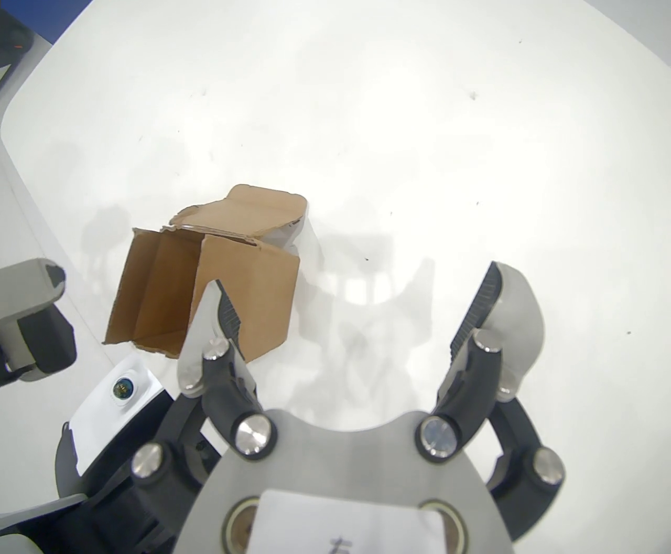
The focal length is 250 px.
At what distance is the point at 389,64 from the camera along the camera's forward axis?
0.245 m

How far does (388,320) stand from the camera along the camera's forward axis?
223 millimetres

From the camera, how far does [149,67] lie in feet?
0.901

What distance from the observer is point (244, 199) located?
0.242m

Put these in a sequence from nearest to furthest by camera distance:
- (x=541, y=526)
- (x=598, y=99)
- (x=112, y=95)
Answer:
(x=541, y=526), (x=598, y=99), (x=112, y=95)

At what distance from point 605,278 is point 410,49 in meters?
0.280

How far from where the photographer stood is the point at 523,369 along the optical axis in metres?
0.071

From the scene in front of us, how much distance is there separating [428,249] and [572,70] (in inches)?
8.88

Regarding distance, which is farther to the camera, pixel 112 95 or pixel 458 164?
pixel 112 95

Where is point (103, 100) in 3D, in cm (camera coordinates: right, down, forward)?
(-30.0, -20.3, 27.8)

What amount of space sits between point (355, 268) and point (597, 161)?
23.8 centimetres

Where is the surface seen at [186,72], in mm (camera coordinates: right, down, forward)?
(-183, -220, 268)

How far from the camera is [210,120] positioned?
0.849 feet

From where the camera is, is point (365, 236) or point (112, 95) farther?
point (112, 95)

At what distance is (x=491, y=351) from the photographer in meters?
0.068

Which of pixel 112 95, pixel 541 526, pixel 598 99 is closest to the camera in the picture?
pixel 541 526

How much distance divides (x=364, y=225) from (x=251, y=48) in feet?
0.782

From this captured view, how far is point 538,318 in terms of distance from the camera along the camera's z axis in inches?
2.89

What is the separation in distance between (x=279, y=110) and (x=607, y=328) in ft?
1.185

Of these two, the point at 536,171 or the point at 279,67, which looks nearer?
the point at 536,171

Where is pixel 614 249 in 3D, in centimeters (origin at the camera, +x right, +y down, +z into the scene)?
(23.3, -1.4, 21.0)

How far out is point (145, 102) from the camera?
0.886 ft

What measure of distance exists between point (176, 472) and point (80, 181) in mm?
375
